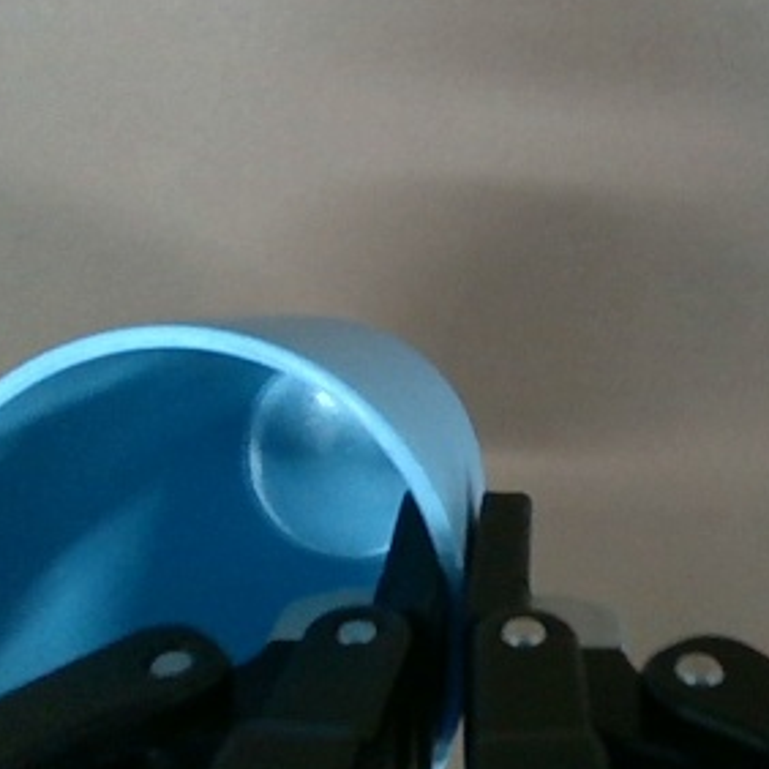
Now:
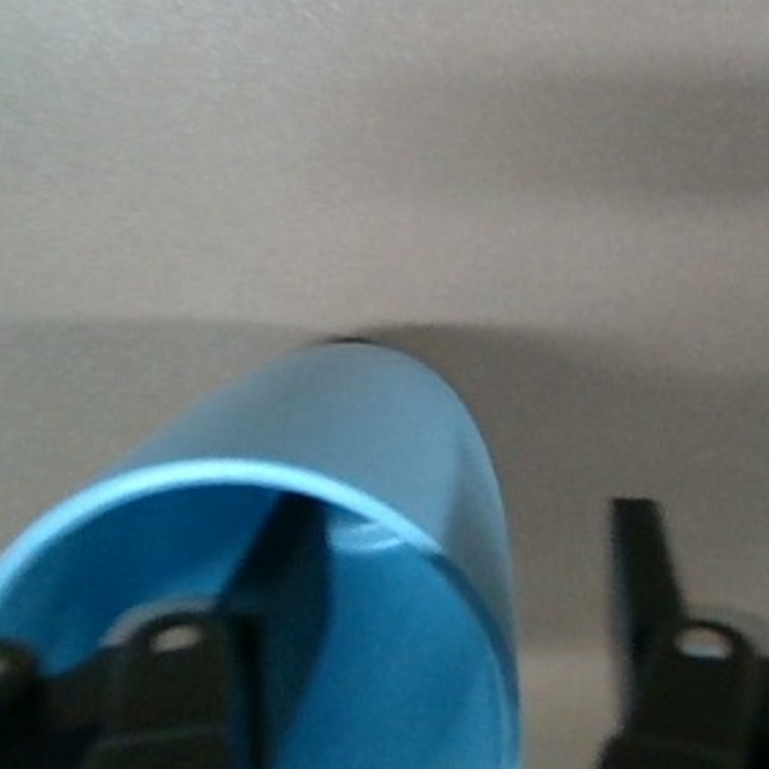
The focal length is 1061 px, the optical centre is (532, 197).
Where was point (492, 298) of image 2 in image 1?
[395, 184]
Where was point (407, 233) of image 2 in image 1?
[329, 128]
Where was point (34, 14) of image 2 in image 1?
out of view
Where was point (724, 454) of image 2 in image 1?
[572, 316]
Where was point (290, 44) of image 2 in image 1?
out of view
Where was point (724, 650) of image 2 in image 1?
on the gripper
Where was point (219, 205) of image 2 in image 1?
[174, 96]
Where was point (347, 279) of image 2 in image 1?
[278, 162]
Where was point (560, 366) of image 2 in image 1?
[447, 241]
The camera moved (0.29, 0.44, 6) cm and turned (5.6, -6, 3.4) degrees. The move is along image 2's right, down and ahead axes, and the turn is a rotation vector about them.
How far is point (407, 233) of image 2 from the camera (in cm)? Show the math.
Same point in image 1: (329, 128)
Lens distortion: small
With the camera's turn undone = (329, 128) rotated by (-5.6, 6, -3.4) degrees = (442, 241)
Parallax in x = 442 - 407 = 35 px
Pixels from centre = 442 - 532 = -90 px
Depth = (focal length * move right - pixels from centre * move ahead) / parallax = (1061 * 0.29 - (-90) * 6) / 35 = (307.69 - (-540)) / 35 = 847.69 / 35 = 24.2 cm
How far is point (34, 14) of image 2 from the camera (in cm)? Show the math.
Same point in image 1: out of view, so can't triangulate
Depth by eye: about 22.8 cm
